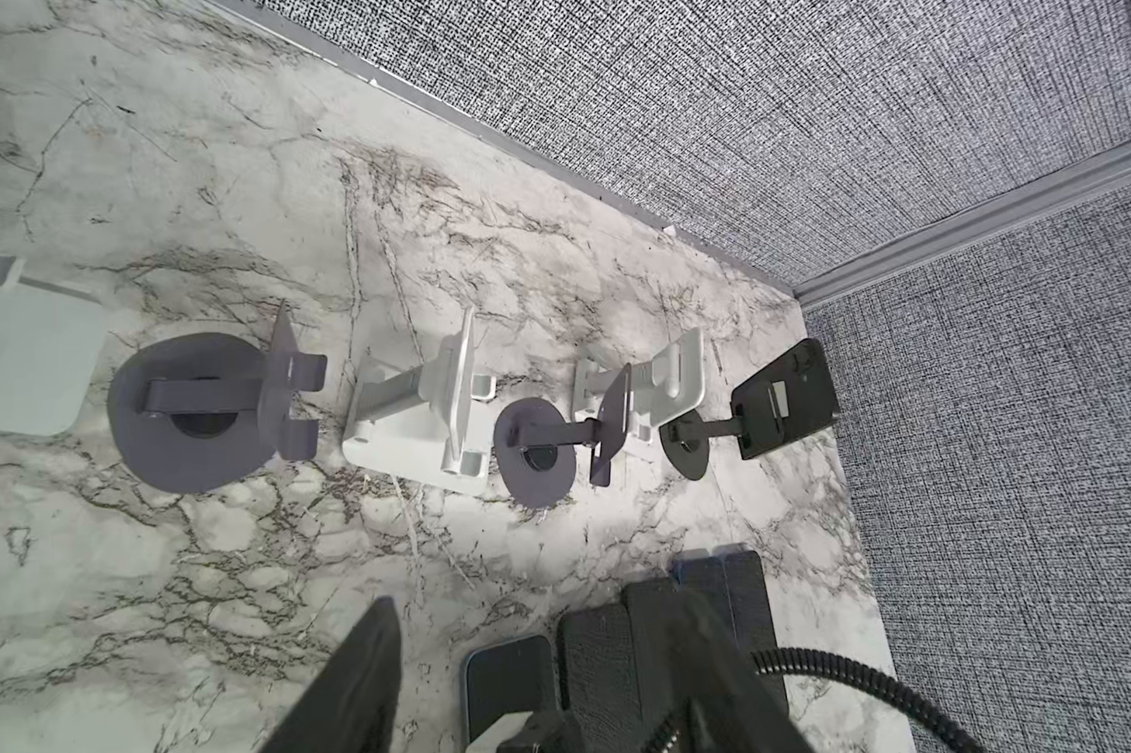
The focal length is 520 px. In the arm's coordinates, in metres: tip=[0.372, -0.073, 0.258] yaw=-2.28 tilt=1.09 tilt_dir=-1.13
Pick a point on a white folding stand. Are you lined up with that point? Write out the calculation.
White folding stand: at (389, 436)
Spot straight below the gripper: (227, 621)
Offset right in the image ≈ 0.072 m
Offset up in the image ≈ 0.101 m
Image right, in the arm's axes = (cos(yaw), sin(yaw)) = (cos(-2.28), sin(-2.28)) = (-0.651, -0.759)
Image up, in the arm's axes = (-sin(yaw), cos(yaw)) = (0.759, -0.651)
Move = offset right × image right + offset up × image up = 0.072 × (-0.651, -0.759) + 0.101 × (0.759, -0.651) = (0.030, -0.120) m
New position = tip + move = (0.372, -0.073) + (0.030, -0.120) = (0.402, -0.193) m
Distance to move = √(0.030² + (-0.120)²) = 0.124 m
Lined up (within 0.02 m)? 0.124 ≥ 0.02, so no
